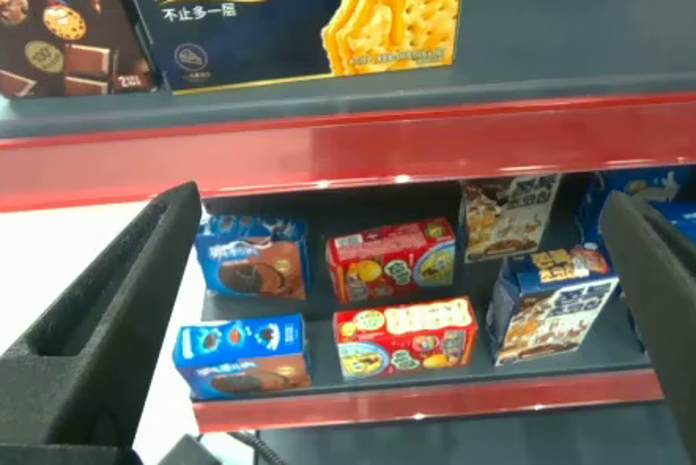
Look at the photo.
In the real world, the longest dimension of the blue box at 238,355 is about 120 mm.
